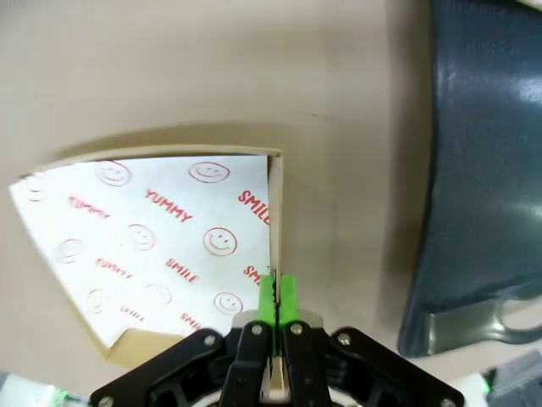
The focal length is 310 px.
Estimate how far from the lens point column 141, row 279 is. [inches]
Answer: 6.5 in.
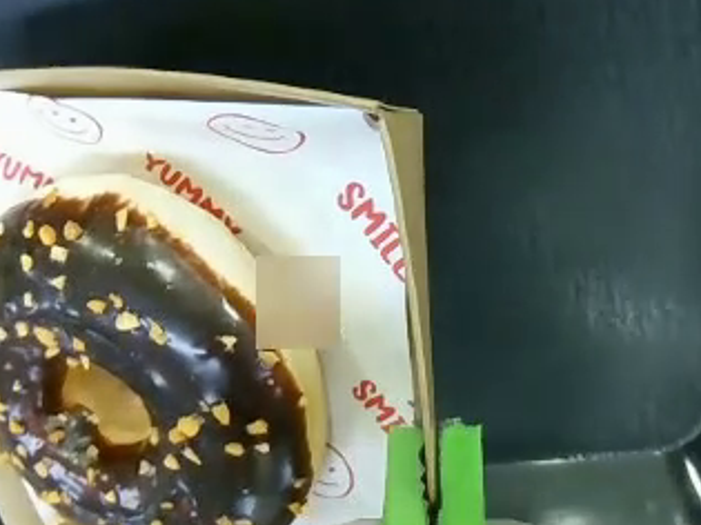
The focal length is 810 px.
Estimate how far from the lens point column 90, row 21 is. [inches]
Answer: 7.7 in.
